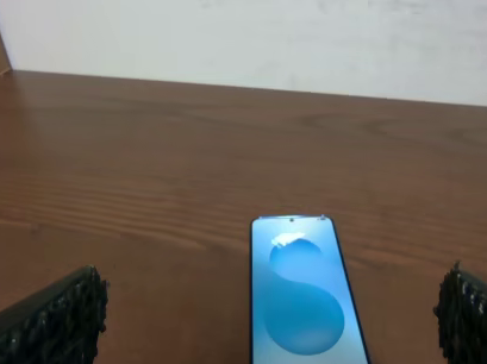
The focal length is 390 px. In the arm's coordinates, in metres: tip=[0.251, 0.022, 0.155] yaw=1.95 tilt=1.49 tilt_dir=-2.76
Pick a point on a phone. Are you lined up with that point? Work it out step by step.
Phone: at (305, 322)
Where the gripper would land, going straight down: below the image
Gap right in the image ≈ 0.026 m
Gap up in the image ≈ 0.100 m
Image right, in the arm's axes = (cos(yaw), sin(yaw)) = (cos(1.95), sin(1.95)) = (-0.370, 0.929)
Image up, in the arm's axes = (-sin(yaw), cos(yaw)) = (-0.929, -0.370)
Move = gap right × image right + gap up × image up = 0.026 × (-0.370, 0.929) + 0.100 × (-0.929, -0.370) = (-0.103, -0.013) m
New position = tip + move = (0.251, 0.022) + (-0.103, -0.013) = (0.148, 0.009) m
Length of the move = √((-0.103)² + (-0.013)²) = 0.104 m
Lined up (within 0.02 m)? 0.104 ≥ 0.02, so no
